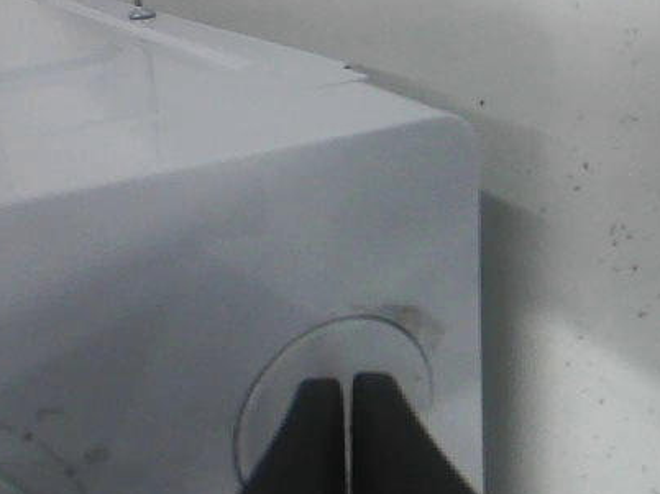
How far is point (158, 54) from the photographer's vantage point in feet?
0.635

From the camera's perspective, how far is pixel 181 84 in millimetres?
159

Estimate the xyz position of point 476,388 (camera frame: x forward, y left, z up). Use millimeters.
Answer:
(145, -26, -25)

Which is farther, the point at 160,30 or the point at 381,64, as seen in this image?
the point at 160,30

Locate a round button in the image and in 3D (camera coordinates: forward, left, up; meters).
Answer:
(327, 350), at (0.125, 0.000, -0.016)

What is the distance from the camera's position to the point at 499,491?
0.580 feet

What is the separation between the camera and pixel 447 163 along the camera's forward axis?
12.8 cm

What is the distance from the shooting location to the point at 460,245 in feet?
0.437

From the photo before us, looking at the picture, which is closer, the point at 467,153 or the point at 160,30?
the point at 467,153

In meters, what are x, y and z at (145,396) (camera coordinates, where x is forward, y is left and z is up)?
(0.113, 0.025, -0.020)

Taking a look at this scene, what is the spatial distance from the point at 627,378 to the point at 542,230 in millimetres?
29

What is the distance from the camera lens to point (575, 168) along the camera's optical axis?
137mm

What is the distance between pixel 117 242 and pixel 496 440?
0.333 ft

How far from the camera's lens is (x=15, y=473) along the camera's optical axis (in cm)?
10.6

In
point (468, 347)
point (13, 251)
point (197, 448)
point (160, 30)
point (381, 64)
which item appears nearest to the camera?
point (13, 251)

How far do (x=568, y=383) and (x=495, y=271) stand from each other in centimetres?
2.5

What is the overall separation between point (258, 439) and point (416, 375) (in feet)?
0.093

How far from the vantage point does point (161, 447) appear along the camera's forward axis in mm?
116
